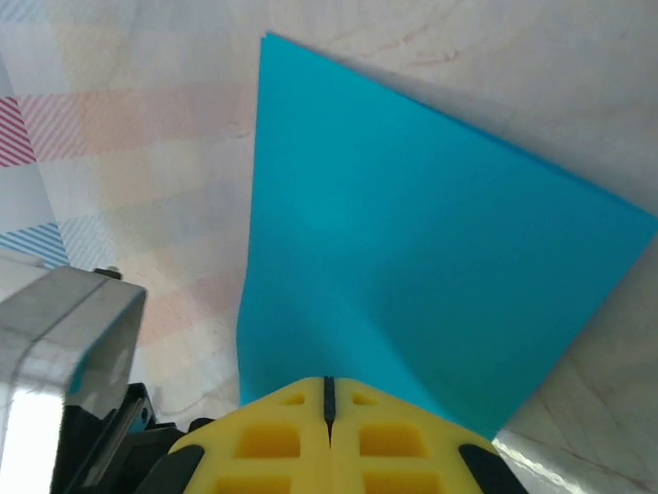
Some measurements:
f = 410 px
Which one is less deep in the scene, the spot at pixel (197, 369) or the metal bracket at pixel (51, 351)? Going with the metal bracket at pixel (51, 351).
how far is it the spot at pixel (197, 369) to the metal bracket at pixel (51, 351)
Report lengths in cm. I'd say 17.7 centimeters.
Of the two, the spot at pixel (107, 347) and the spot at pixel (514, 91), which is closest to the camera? Looks like the spot at pixel (514, 91).
